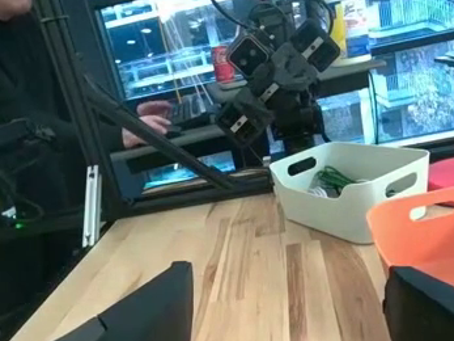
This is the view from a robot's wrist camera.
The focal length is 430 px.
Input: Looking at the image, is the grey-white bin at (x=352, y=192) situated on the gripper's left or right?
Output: From what I can see, right.
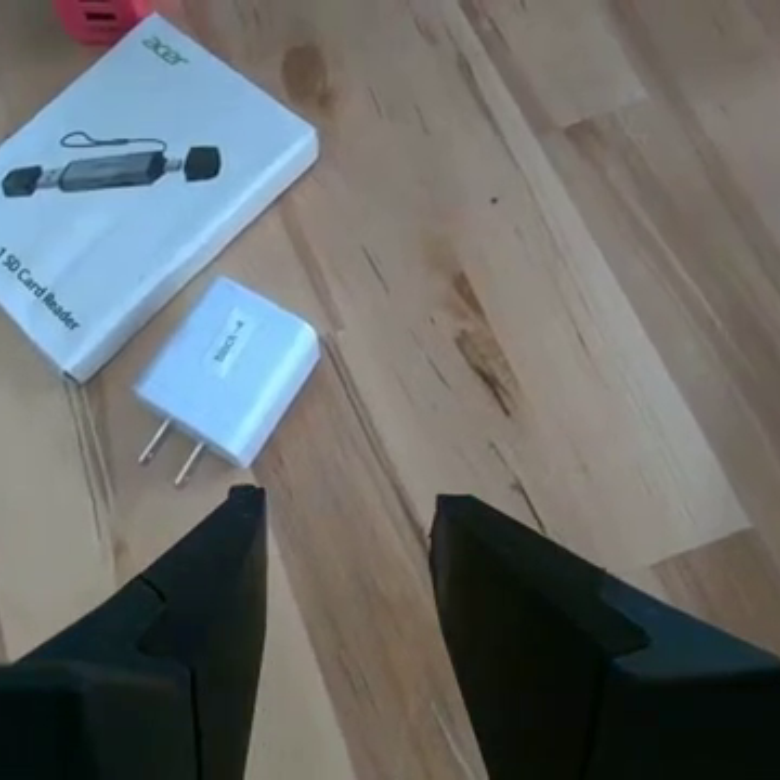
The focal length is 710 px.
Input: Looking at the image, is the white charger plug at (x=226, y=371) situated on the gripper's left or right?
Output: From what I can see, left.
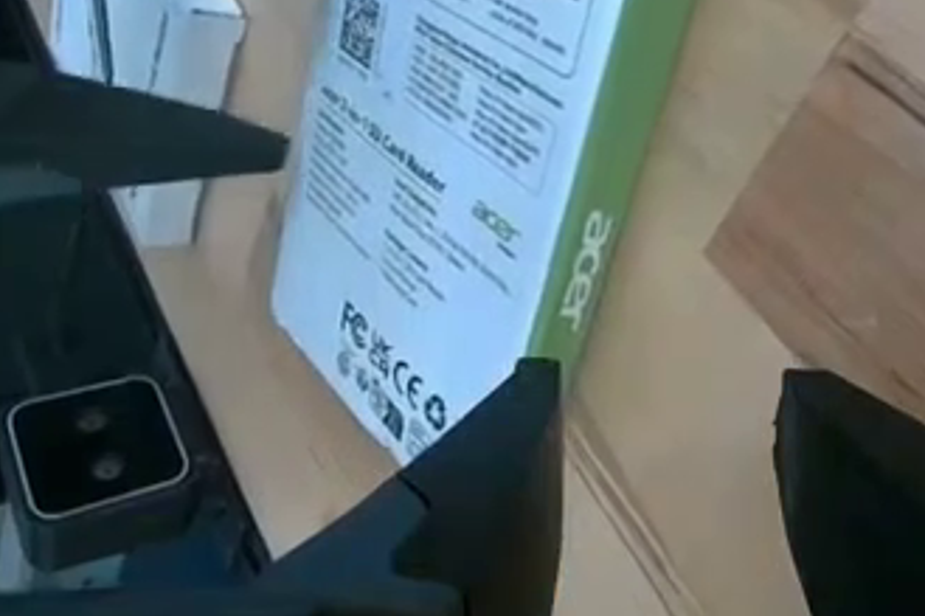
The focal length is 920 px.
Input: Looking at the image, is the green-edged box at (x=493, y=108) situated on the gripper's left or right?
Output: From what I can see, left.
